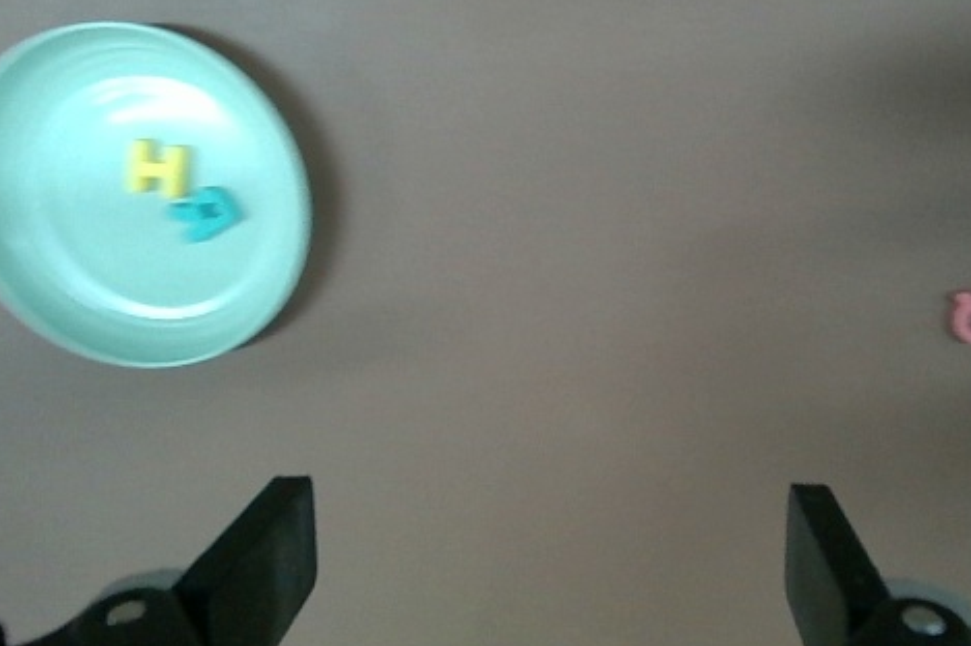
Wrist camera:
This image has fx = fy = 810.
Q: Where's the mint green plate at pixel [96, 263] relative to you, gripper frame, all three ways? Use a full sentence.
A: My fingers reach the mint green plate at pixel [96, 263] once I move 295 mm left, 8 mm up and 316 mm forward.
